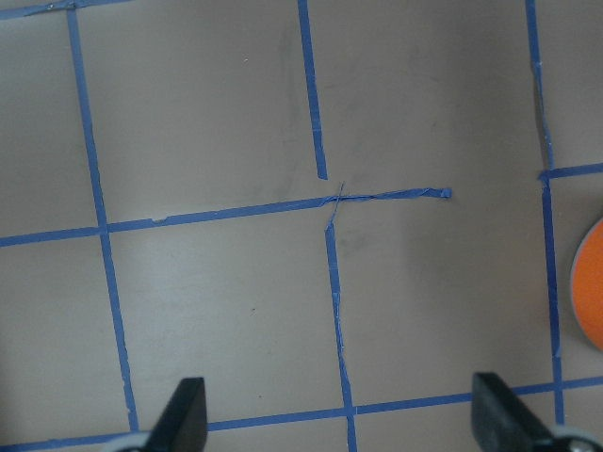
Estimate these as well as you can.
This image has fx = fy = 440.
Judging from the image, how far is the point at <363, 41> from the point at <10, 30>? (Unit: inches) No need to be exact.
Around 15 inches, point to point.
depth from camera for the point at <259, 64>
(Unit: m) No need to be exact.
It's 0.46 meters away.
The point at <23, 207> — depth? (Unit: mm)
I'd say 476 millimeters.
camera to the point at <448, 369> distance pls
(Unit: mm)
I'd say 492 millimeters.
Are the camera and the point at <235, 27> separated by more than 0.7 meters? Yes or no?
no
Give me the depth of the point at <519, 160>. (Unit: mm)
That's 470 millimeters.
